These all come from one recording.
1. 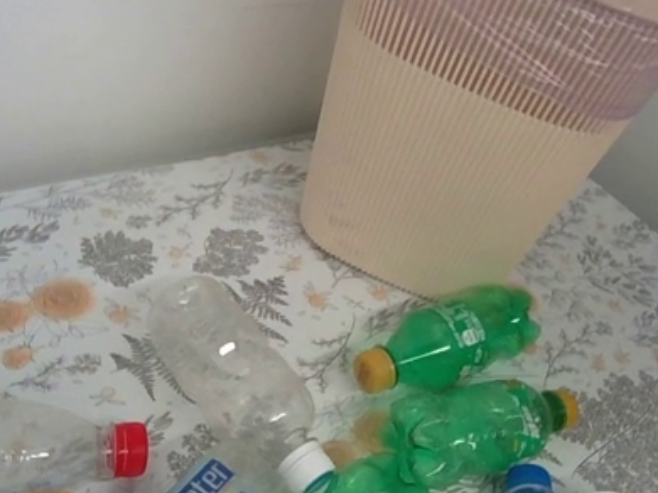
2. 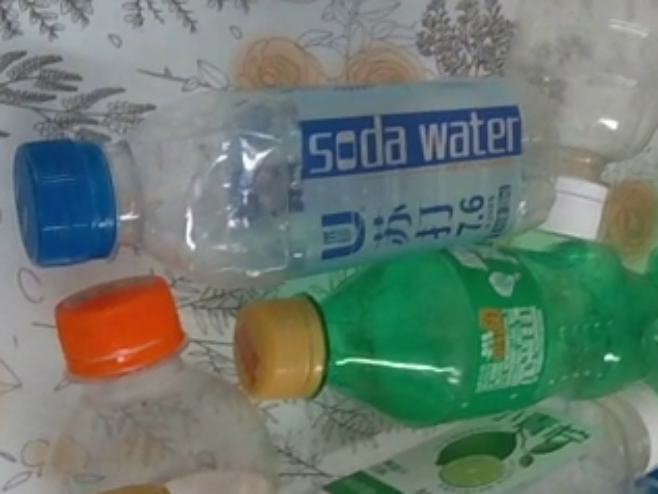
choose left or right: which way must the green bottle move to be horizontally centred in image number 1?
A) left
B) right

A

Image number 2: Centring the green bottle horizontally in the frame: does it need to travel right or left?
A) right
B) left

B

